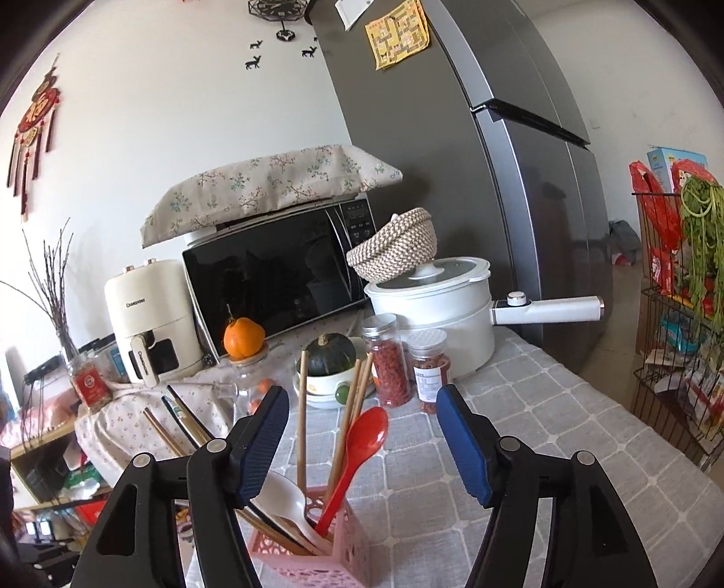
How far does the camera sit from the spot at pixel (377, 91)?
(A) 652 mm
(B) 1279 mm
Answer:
A
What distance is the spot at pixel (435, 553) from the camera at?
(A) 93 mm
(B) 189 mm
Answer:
B
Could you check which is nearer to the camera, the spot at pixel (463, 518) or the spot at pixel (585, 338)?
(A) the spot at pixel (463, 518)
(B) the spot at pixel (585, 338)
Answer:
A
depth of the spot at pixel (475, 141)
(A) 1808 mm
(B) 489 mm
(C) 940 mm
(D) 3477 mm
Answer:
B
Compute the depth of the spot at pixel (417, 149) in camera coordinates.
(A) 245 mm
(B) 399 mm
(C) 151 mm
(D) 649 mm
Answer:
D
